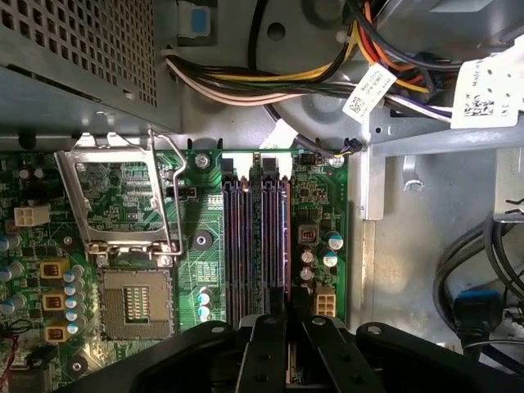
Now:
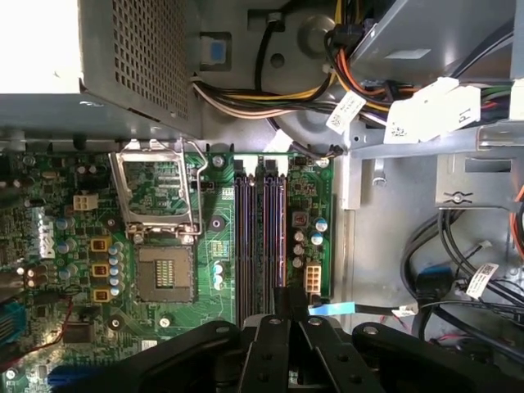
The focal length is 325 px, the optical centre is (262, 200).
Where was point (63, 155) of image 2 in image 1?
[3, 155]
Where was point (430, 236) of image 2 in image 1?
[473, 251]
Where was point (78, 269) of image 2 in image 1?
[27, 300]
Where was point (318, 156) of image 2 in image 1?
[331, 153]
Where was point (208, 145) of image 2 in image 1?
[190, 141]
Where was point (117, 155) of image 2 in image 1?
[67, 154]
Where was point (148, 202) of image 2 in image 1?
[114, 214]
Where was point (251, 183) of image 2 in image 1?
[245, 189]
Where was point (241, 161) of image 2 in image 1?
[230, 161]
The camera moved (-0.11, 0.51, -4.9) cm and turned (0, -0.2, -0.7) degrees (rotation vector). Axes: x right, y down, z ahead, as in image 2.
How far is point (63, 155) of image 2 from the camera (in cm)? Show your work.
Match in image 1: (3, 155)
Lens distortion: small
With the camera's turn undone = (3, 155) rotated by (0, 0.2, 0.7) degrees = (5, 152)
Disparity in x = 5 - 63 = -58 px
Pixels from centre = 5 - 262 = -257 px
Depth = (focal length * move right - pixels from centre * move ahead) / disparity = (325 * (-0.11) - (-257) * (-4.9)) / (-58) = (-35.75 - 1259.3) / (-58) = -1295.05 / (-58) = 22.3 cm
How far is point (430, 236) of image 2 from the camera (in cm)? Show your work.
Match in image 1: (473, 251)
Lens distortion: small
With the camera's turn undone = (473, 251) rotated by (0, 0.2, 0.7) degrees = (474, 254)
Disparity in x = 474 - 430 = 44 px
Pixels from centre = 474 - 262 = 212 px
Depth = (focal length * move right - pixels from centre * move ahead) / disparity = (325 * (-0.11) - 212 * (-4.9)) / 44 = (-35.75 - (-1038.8)) / 44 = 1003.05 / 44 = 22.8 cm
